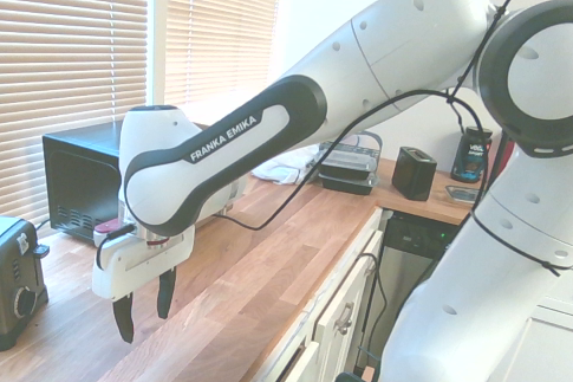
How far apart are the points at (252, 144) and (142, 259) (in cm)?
28.5
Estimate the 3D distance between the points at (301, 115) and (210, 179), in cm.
11.6
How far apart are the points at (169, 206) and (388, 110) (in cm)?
25.1
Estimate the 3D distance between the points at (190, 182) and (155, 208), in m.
0.051
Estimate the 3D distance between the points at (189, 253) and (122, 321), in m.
0.157
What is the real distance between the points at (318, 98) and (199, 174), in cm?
14.5
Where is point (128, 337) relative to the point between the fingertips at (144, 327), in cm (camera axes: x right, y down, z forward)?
-1.4, 0.8, -4.8
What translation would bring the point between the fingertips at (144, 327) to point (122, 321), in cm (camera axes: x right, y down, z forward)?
-1.9, -1.9, -6.1
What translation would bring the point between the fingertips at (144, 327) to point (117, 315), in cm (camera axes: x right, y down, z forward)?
-2.6, -2.8, -6.2
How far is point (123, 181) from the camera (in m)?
0.644
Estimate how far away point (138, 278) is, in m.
0.679
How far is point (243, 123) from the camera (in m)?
0.473
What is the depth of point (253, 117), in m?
0.469
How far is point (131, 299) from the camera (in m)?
0.691
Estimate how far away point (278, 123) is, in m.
0.465
